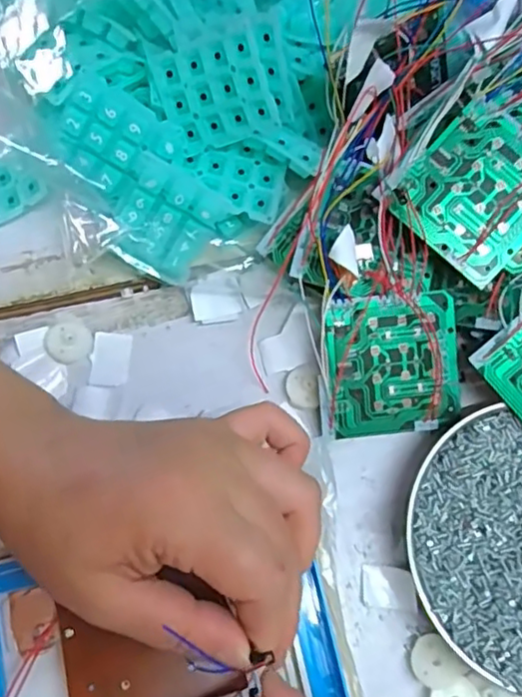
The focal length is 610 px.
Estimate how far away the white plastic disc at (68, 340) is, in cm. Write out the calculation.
Endpoints: (43, 342), (92, 342)
Actual size ≈ 2.6 cm
Size in the image = 92 − 43 = 49 px
Distance from the camera = focal length × actual size / size in the image = 610 × 2.6 / 49 = 32.4 cm
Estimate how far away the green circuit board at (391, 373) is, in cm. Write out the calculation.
Endpoints: (391, 295), (391, 433)
Actual size ≈ 7.2 cm
Size in the image = 433 − 295 = 138 px
Distance from the camera = focal length × actual size / size in the image = 610 × 7.2 / 138 = 31.8 cm
